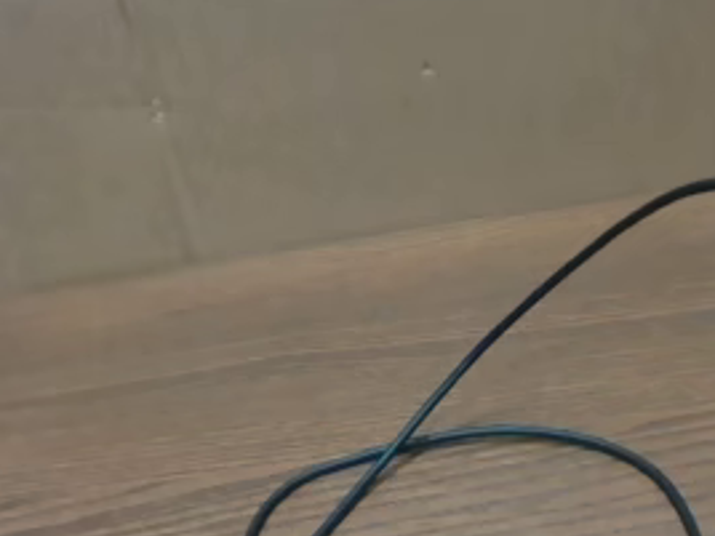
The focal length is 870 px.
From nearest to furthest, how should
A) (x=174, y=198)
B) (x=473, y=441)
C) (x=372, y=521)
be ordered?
1. (x=372, y=521)
2. (x=473, y=441)
3. (x=174, y=198)

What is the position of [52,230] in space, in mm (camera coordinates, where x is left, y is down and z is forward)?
(227, -28, 654)

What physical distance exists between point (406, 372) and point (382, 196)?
194mm

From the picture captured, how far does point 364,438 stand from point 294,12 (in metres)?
0.299

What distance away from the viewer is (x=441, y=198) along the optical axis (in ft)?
2.057

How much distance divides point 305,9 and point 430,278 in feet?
0.647

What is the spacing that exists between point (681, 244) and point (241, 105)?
1.012 feet

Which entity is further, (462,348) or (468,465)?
(462,348)

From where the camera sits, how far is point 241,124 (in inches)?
24.07

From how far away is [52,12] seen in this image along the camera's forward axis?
1.919ft

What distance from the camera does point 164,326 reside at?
571 millimetres

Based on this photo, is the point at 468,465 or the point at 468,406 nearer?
the point at 468,465

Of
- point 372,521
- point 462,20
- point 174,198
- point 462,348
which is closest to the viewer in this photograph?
point 372,521

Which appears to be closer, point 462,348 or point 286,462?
point 286,462

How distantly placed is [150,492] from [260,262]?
0.243 m

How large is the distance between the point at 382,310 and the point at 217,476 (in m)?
0.158

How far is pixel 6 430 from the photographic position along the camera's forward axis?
1.623ft

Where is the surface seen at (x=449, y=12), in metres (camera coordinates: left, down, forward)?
(-0.062, -0.170, 0.570)

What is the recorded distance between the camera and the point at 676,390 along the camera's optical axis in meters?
0.410

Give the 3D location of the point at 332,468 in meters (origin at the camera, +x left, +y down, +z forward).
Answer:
(0.011, 0.094, 0.408)

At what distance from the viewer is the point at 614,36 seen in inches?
22.46

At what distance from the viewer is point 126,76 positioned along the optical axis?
1.972ft

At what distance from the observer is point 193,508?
0.403 metres
